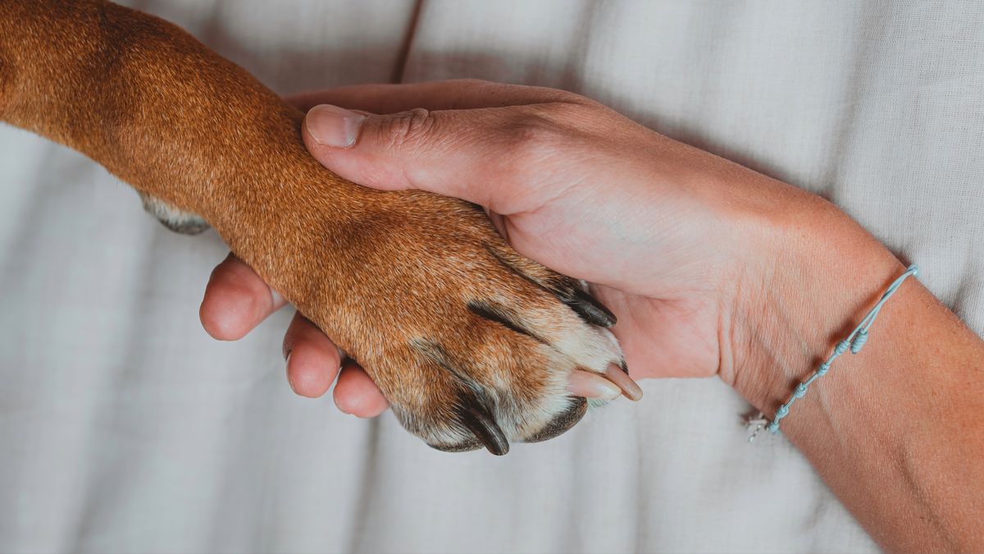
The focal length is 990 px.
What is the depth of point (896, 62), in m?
0.28
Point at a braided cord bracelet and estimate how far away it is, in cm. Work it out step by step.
Pixel: (840, 349)
Endpoints: (749, 441), (917, 266)
Size in the image = √((917 - 749)² + (441 - 266)²) = 243 px
Actual size ≈ 6.6 cm
Distance = focal length · actual size / size in the image = 990 · 6.6 / 243 = 26.9 cm
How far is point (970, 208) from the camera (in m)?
0.27
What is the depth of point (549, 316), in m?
0.25
